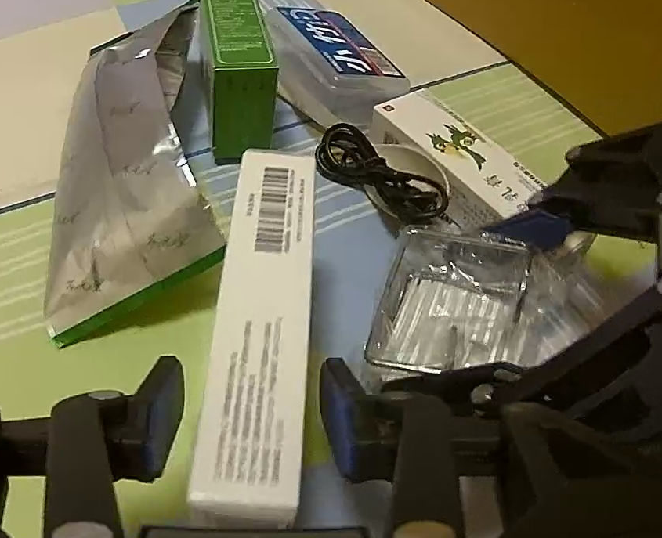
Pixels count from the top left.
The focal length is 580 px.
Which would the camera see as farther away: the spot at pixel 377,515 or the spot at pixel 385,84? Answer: the spot at pixel 385,84
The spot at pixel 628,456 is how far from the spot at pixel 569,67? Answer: approximately 33.1 centimeters
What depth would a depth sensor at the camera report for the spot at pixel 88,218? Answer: approximately 21.6 centimeters
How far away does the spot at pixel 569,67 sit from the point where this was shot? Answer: approximately 34.9 centimeters
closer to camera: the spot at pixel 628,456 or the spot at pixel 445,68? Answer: the spot at pixel 628,456
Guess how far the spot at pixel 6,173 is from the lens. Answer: approximately 26.8 centimeters
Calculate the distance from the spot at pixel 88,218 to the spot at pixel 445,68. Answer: approximately 26.1 centimeters
